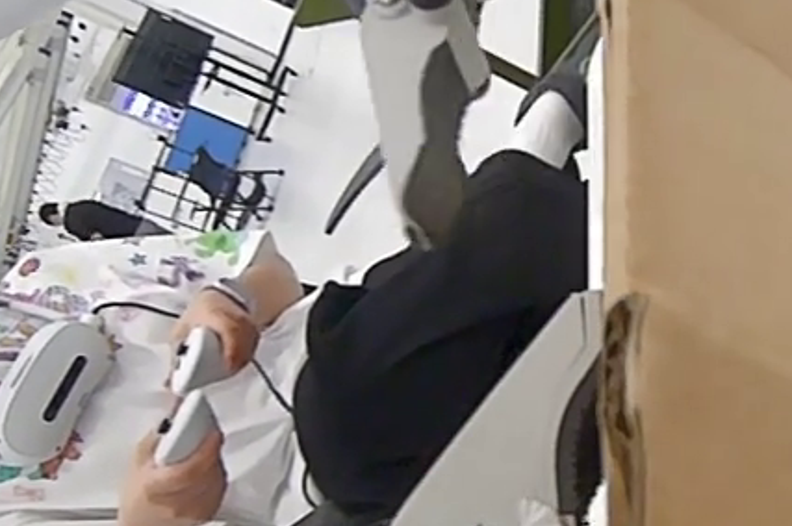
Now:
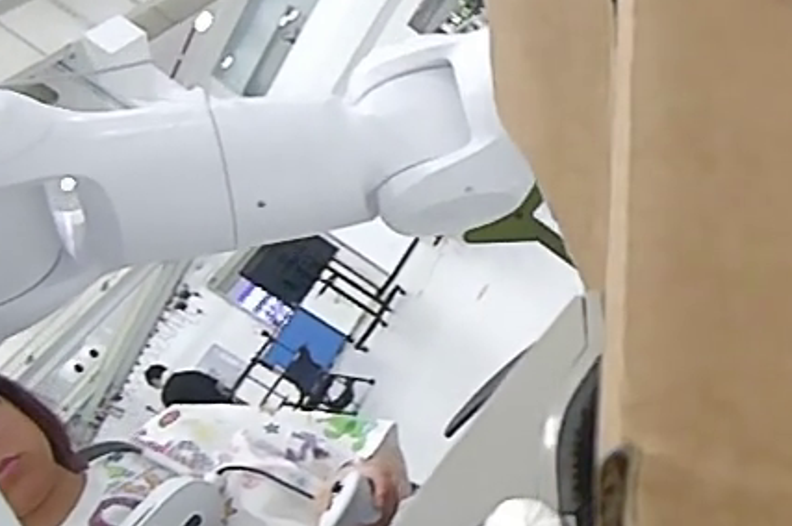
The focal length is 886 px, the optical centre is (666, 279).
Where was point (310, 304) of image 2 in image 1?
[199, 101]
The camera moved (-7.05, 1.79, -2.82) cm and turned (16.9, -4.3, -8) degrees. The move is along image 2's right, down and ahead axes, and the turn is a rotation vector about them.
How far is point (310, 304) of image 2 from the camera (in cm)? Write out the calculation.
Match in image 1: (199, 101)
Lens distortion: small
With the camera's turn undone = (199, 101) rotated by (-16.9, 4.3, 8) degrees = (301, 311)
Parallax in x = 301 - 310 = -9 px, too small to triangulate
Depth by eye ≈ 566.6 cm
